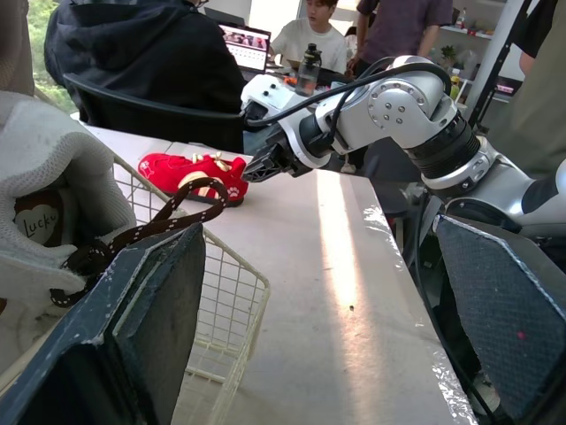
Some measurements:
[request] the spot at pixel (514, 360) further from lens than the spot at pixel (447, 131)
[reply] no
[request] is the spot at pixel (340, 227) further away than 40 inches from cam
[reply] no
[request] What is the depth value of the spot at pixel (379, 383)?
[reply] 11.9 inches
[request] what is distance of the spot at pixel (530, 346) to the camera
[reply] 2.5 inches
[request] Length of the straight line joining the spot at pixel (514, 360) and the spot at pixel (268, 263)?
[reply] 14.0 inches
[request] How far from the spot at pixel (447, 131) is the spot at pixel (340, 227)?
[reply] 10.0 inches
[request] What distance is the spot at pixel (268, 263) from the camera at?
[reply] 16.3 inches
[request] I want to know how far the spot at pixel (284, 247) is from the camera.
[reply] 17.7 inches
